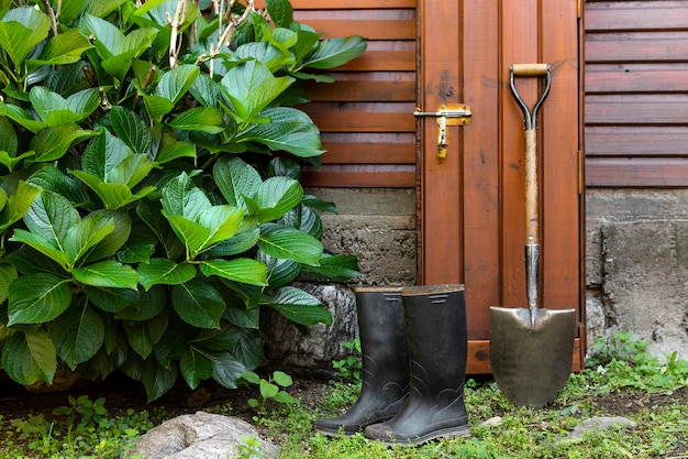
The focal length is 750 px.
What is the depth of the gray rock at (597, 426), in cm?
235.4
